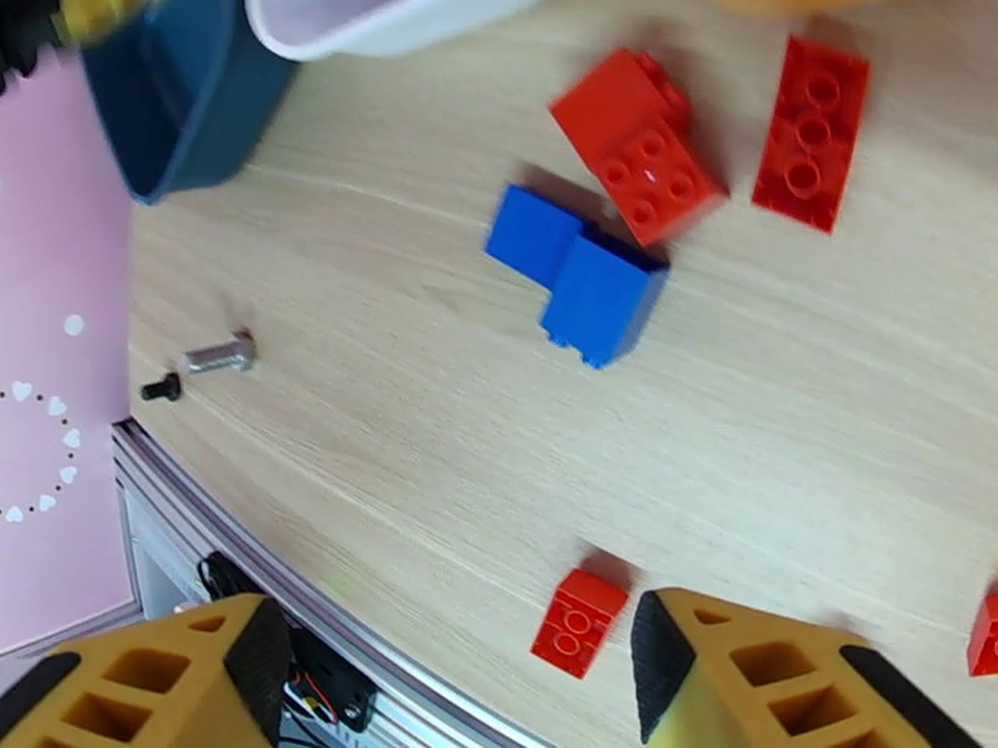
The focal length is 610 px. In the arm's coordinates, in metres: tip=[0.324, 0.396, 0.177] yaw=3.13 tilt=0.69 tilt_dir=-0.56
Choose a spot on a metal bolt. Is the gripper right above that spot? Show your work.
Metal bolt: at (233, 354)
Going straight down, the gripper lands at: (703, 399)
Error right in the picture ≈ -0.289 m
Error up in the picture ≈ -0.007 m, ignoring height (the point only appears above the landing spot because of the viewpoint)
Picture right, in the arm's axes = (cos(yaw), sin(yaw)) = (cos(3.13), sin(3.13)) = (-1.000, 0.012)
Picture up, in the arm's axes = (-sin(yaw), cos(yaw)) = (-0.012, -1.000)
Move = error right × picture right + error up × picture up = -0.289 × (-1.000, 0.012) + (-0.007) × (-0.012, -1.000) = (0.289, 0.004) m
Goal = tip + move = (0.324, 0.396) + (0.289, 0.004) = (0.613, 0.400) m
Length of the move = √(0.289² + 0.004²) = 0.289 m
Lined up (within 0.02 m)? 0.289 ≥ 0.02, so no
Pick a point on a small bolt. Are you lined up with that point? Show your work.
Small bolt: at (170, 387)
Going straight down, the gripper lands at: (703, 399)
Error right in the picture ≈ -0.403 m
Error up in the picture ≈ -0.049 m
Picture right, in the arm's axes = (cos(yaw), sin(yaw)) = (cos(3.13), sin(3.13)) = (-1.000, 0.012)
Picture up, in the arm's axes = (-sin(yaw), cos(yaw)) = (-0.012, -1.000)
Move = error right × picture right + error up × picture up = -0.403 × (-1.000, 0.012) + (-0.049) × (-0.012, -1.000) = (0.404, 0.044) m
Goal = tip + move = (0.324, 0.396) + (0.404, 0.044) = (0.728, 0.440) m
Length of the move = √(0.404² + 0.044²) = 0.406 m
Lined up (within 0.02 m)? 0.406 ≥ 0.02, so no
